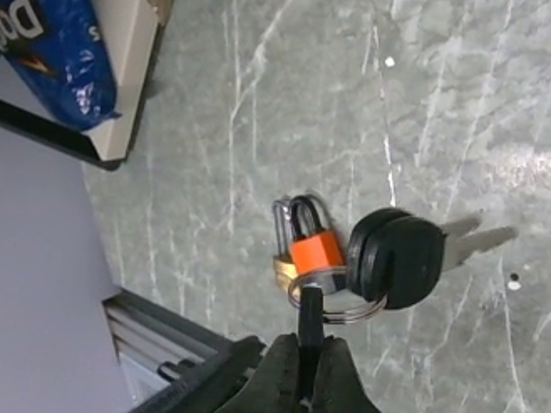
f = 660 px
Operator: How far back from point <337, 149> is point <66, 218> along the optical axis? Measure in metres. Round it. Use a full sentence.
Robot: Along the optical axis, point <66, 218> is offset behind point <337, 149> by 0.41 metres.
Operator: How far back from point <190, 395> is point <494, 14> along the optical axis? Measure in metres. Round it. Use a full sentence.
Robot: Along the optical axis, point <494, 14> is offset behind point <190, 395> by 0.15 metres.
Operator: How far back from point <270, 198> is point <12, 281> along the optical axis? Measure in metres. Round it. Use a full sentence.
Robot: Along the optical axis, point <12, 281> is offset behind point <270, 198> by 0.31 metres.
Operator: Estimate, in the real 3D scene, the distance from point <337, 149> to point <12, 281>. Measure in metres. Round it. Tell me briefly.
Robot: Straight-line distance, point <337, 149> to point <12, 281>: 0.54 metres.
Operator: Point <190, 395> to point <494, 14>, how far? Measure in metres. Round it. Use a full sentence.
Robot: Going straight from point <190, 395> to point <494, 14> covers 0.24 metres.
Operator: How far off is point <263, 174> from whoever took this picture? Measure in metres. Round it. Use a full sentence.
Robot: The camera sees point <263, 174> at a depth of 0.51 metres.
